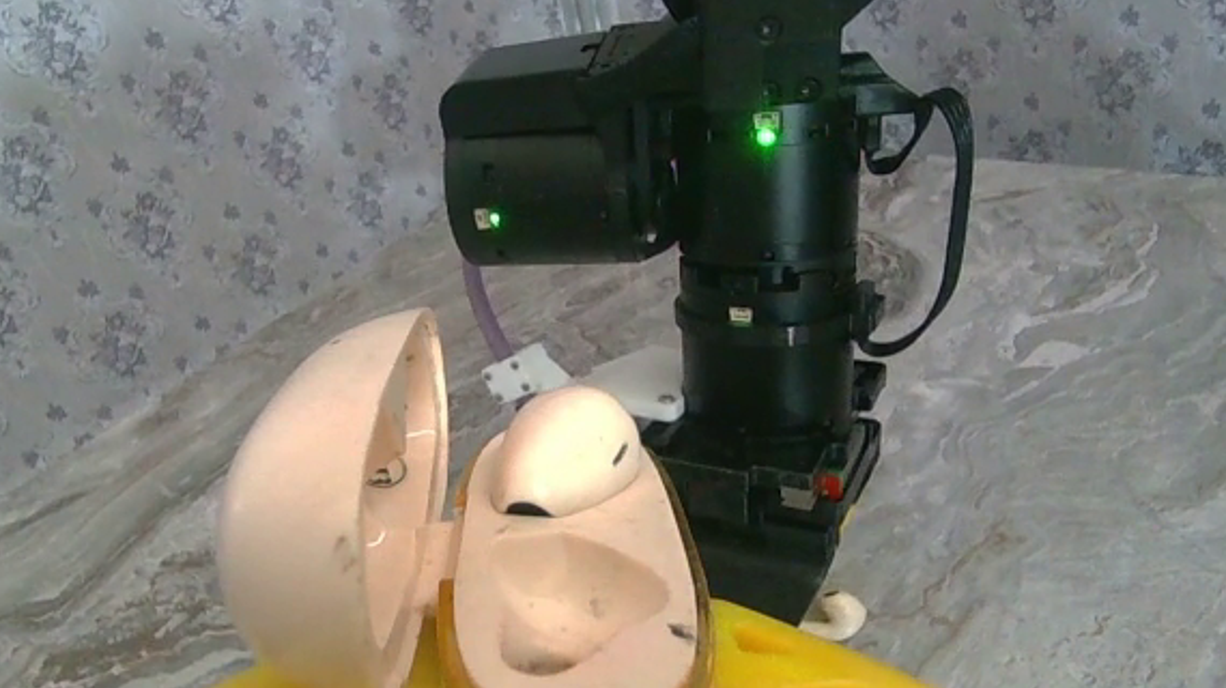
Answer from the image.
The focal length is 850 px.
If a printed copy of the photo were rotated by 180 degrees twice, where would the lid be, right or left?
left
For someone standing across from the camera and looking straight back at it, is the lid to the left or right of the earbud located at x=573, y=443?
right
